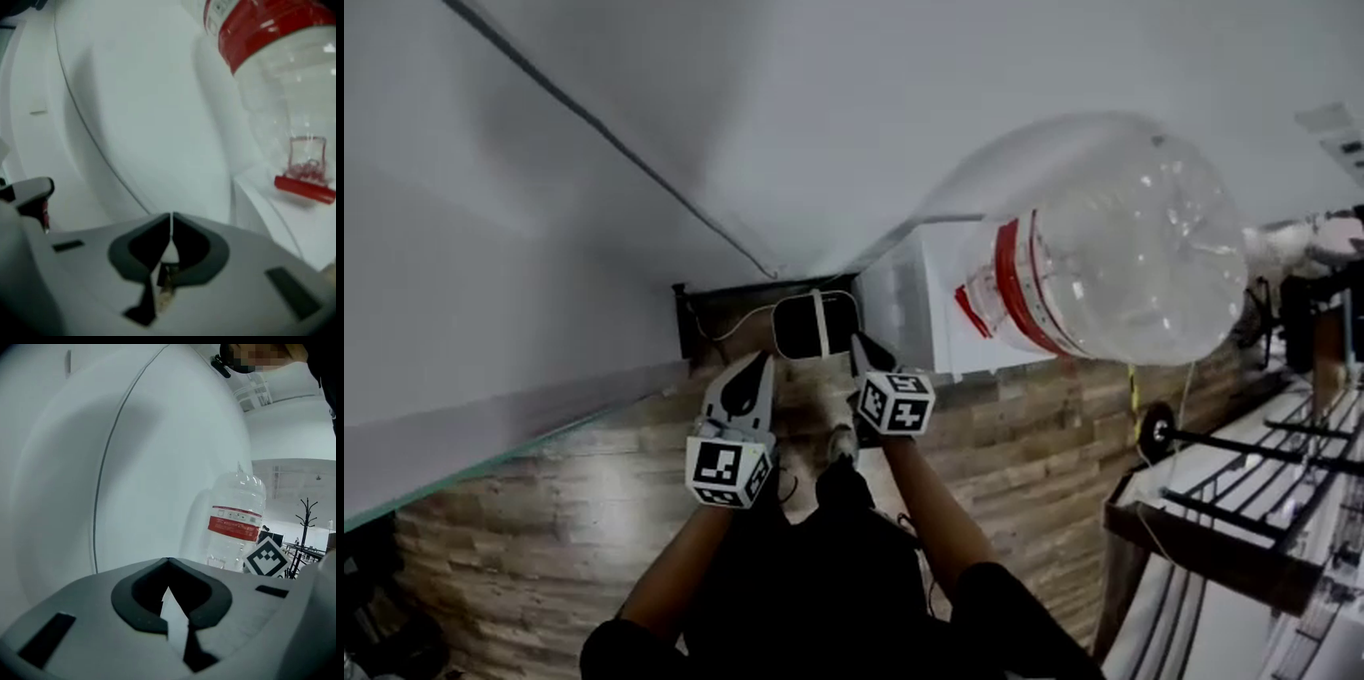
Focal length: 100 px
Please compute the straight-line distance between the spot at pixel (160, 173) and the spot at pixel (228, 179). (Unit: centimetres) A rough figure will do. 22 cm
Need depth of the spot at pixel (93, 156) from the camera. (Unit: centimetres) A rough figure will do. 34 cm
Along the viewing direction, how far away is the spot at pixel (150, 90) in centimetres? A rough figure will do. 22 cm
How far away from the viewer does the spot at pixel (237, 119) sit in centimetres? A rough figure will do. 21 cm
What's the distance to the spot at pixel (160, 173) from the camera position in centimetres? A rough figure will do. 32 cm
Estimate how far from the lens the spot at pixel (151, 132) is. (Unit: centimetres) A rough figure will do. 27 cm
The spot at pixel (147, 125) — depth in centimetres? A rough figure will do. 26 cm
